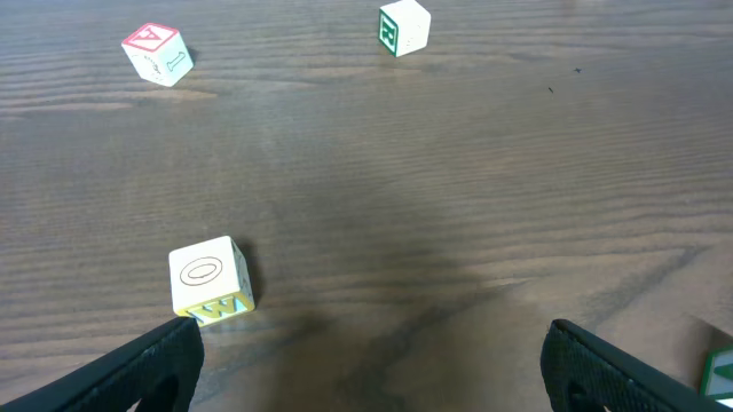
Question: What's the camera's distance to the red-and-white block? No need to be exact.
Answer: The depth is 26 centimeters.

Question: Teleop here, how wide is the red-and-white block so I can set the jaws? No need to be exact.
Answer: About 4 centimeters, judging by the image.

